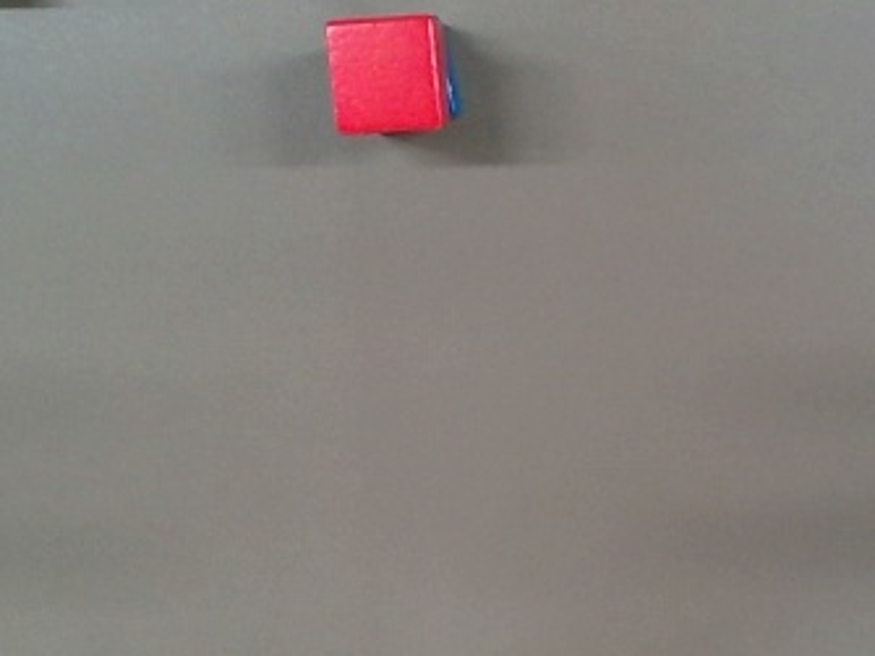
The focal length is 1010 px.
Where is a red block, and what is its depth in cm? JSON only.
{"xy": [390, 64], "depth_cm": 45.9}
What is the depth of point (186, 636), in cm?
64.9
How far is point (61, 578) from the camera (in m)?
0.635
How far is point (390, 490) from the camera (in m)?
0.621
